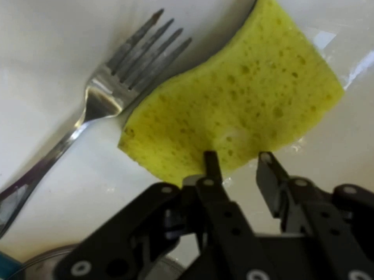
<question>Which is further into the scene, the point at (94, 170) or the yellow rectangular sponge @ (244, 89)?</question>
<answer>The point at (94, 170)</answer>
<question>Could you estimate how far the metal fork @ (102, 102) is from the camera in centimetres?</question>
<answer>Roughly 17.0 cm</answer>
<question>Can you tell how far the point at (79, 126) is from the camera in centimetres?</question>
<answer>Roughly 17.7 cm</answer>
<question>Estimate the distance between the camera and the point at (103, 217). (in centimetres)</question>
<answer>Roughly 21.1 cm</answer>
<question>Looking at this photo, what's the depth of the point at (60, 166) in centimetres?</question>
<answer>Roughly 19.0 cm</answer>
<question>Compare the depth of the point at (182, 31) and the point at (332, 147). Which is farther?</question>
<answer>The point at (332, 147)</answer>
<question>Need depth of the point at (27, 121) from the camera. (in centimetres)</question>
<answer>Roughly 17.5 cm</answer>
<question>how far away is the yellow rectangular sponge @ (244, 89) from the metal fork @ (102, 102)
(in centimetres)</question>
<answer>Roughly 8.3 cm</answer>
